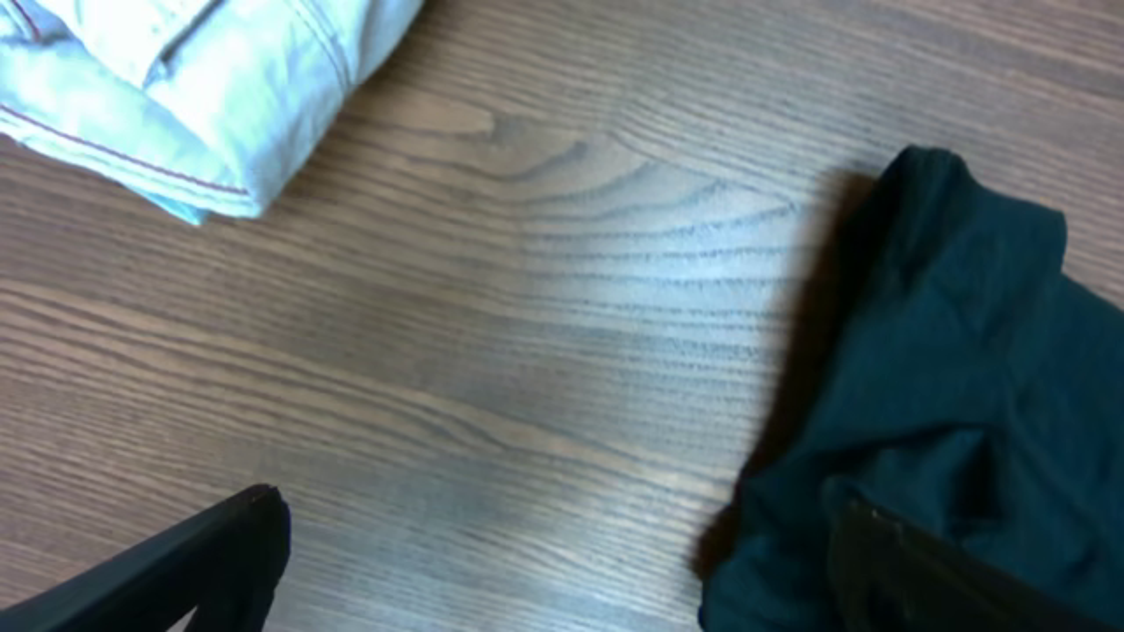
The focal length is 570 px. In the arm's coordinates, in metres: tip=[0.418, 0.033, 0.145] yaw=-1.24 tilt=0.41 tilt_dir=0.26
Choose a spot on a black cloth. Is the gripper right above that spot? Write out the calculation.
Black cloth: at (961, 430)
Going straight down, the gripper lands at: (551, 380)
Gap right in the image ≈ 0.167 m
Gap up in the image ≈ -0.017 m
Image right, in the arm's axes = (cos(yaw), sin(yaw)) = (cos(-1.24), sin(-1.24)) = (0.325, -0.946)
Image up, in the arm's axes = (-sin(yaw), cos(yaw)) = (0.946, 0.325)
Move = gap right × image right + gap up × image up = 0.167 × (0.325, -0.946) + (-0.017) × (0.946, 0.325) = (0.038, -0.164) m
Goal = tip + move = (0.418, 0.033) + (0.038, -0.164) = (0.456, -0.131) m
Distance to move = √(0.038² + (-0.164)²) = 0.168 m
Lined up (within 0.02 m)? 0.168 ≥ 0.02, so no
